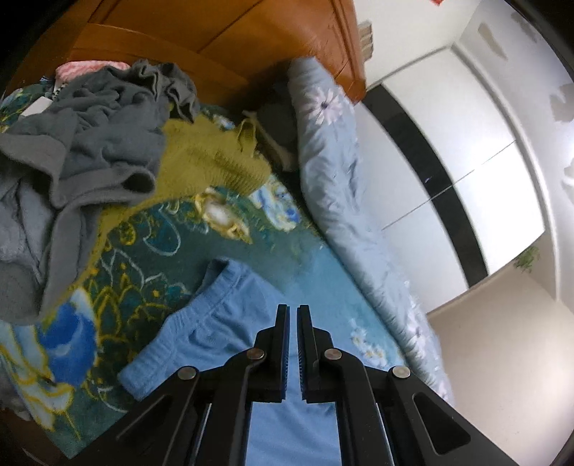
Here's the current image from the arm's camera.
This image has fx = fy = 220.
Between the surface at (x=443, y=196) and the surface at (x=252, y=100), which is at greater depth?
surface at (x=443, y=196)
Guess how far the surface at (x=458, y=307) is from the lens. Report lengths in cm. Just the number.
273.5
The surface at (x=344, y=195) is how far from the surface at (x=252, y=100) (cm)? Just the number.
45.9
Are the camera and the surface at (x=395, y=182) more than 70 centimeters apart?
Yes.
is the surface at (x=150, y=326) nearer to camera compared to the surface at (x=199, y=286)
Yes.
Estimate the distance between the camera and the surface at (x=344, y=195). Report lengths in cm. Just the number.
70.4
How far apart, point to point, are the surface at (x=458, y=307) and the surface at (x=199, y=286) (cm)? Just the number.
387.5
